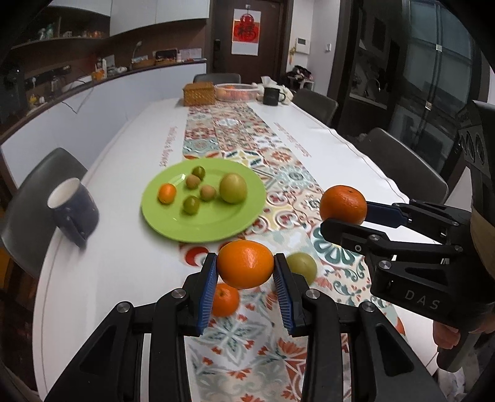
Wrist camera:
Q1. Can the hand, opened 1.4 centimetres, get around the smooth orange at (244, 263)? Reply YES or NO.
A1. NO.

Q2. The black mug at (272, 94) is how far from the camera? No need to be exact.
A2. Somewhere near 83 centimetres.

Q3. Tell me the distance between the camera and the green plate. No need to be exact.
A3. The depth is 30 centimetres.

